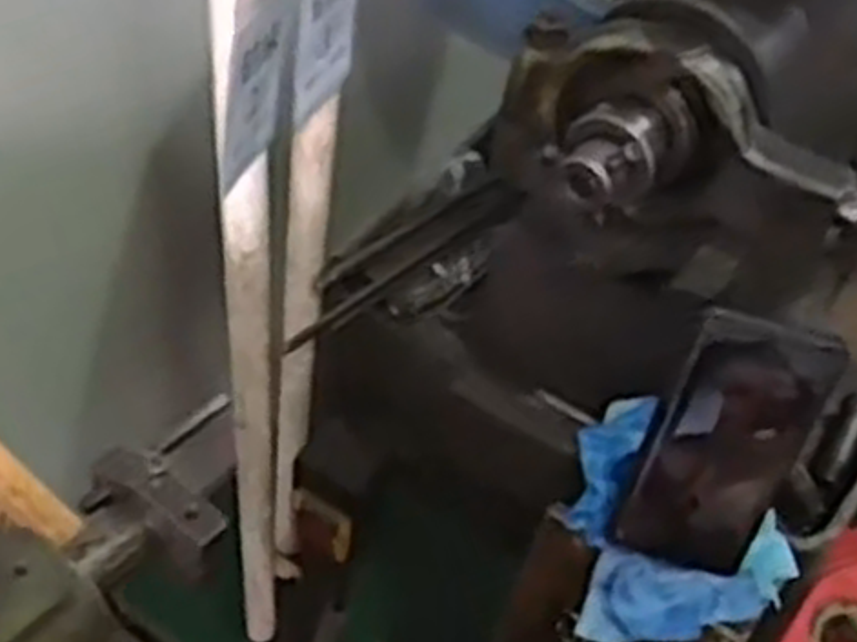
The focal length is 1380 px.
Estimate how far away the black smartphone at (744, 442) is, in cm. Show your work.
Opposite edges: (785, 324), (664, 561)
True size across the line of sight ~ 13.8 cm
Apparent size = sqrt((785 - 664)**2 + (561 - 324)**2) = 266 px
Depth = focal length * true size / apparent size = 1380 * 13.8 / 266 = 71.6 cm
